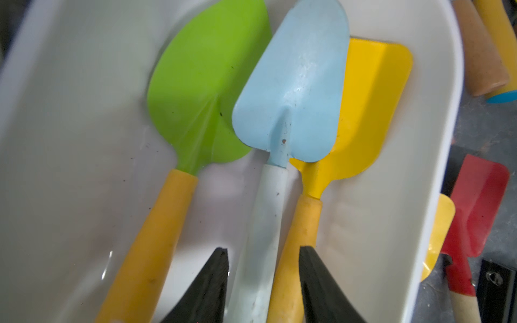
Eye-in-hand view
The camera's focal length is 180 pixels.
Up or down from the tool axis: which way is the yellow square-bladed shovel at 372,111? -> up
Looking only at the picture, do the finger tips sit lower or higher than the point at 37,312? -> higher
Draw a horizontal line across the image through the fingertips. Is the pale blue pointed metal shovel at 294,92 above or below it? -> above
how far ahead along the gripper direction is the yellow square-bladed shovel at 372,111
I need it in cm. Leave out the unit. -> 5.6
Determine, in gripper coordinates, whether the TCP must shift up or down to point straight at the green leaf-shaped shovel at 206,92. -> up
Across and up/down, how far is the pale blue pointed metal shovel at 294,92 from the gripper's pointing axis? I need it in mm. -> right 20, up 71
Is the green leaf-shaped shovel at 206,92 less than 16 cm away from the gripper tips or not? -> yep
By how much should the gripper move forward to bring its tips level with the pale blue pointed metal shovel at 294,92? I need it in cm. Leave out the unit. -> 5.3
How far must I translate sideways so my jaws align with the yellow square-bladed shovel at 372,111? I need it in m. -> right 0.073
